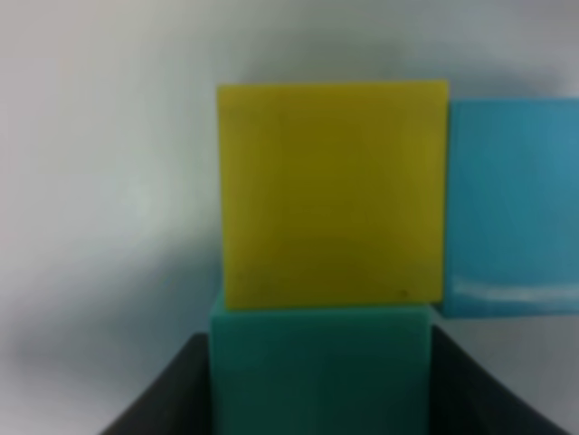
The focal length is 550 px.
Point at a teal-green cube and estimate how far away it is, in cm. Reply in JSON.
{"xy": [321, 363], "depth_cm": 11.0}
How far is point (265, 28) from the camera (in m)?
0.13
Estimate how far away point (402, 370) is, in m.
0.11
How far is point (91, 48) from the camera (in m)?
0.13
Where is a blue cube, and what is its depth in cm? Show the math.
Location: (511, 204)
Edges: (509, 99), (509, 315)
Size in the image = 315 - 99 = 216 px
Actual size ≈ 4.1 cm
Distance = focal length * actual size / size in the image = 550 * 4.1 / 216 = 10.4 cm
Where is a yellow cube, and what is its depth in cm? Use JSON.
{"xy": [330, 190], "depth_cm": 10.4}
